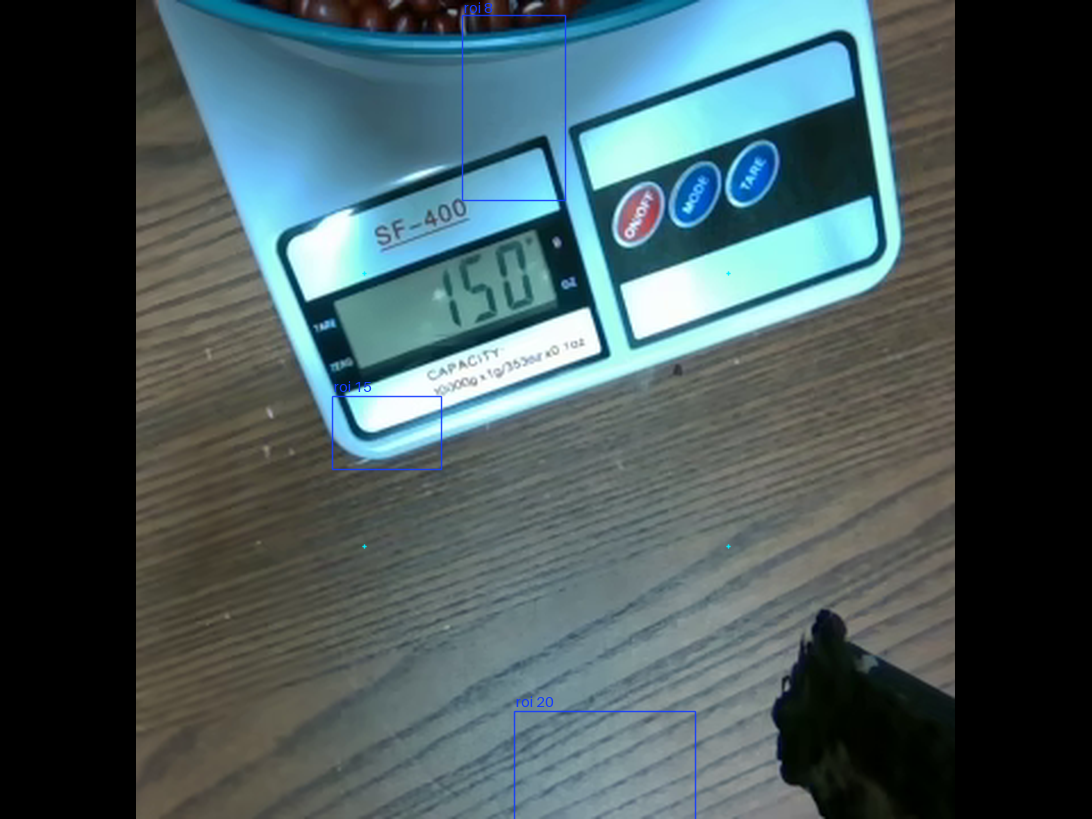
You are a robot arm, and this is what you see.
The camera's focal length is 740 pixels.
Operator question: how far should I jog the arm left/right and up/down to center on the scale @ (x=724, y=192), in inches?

2.6 in to the right; 1.6 in up

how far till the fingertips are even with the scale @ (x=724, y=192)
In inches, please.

4.4 in

